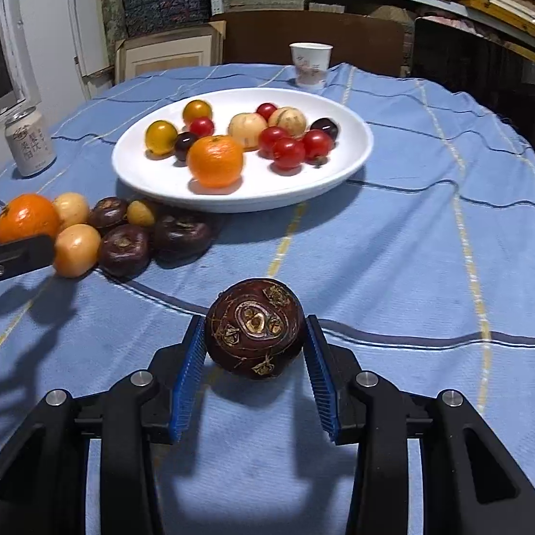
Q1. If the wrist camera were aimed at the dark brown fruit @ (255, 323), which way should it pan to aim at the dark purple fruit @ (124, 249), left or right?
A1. left

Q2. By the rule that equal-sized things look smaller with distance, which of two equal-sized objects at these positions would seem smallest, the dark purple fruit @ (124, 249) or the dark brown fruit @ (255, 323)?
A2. the dark purple fruit

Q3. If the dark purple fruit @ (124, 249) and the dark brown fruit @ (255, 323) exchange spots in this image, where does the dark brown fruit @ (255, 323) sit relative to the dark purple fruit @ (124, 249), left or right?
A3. left

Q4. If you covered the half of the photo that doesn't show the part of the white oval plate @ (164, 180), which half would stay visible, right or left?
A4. left

